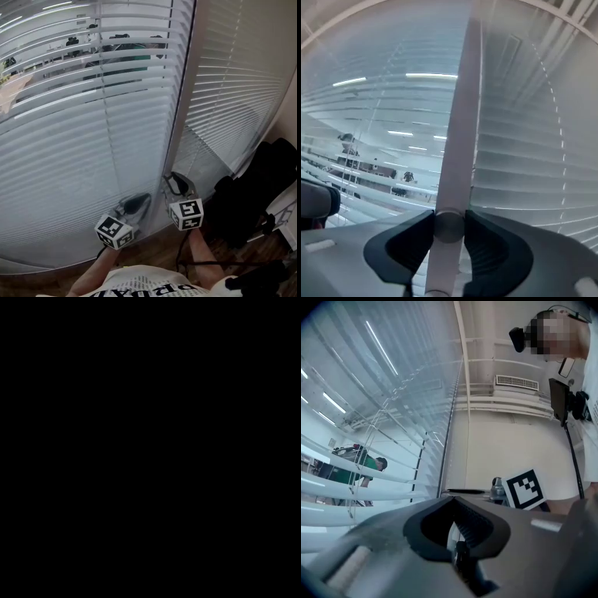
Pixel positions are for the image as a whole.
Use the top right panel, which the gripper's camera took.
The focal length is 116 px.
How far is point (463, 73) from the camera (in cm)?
12.9
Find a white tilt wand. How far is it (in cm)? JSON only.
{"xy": [455, 144], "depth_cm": 11.5}
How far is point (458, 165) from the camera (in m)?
0.11
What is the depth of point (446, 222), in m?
0.10
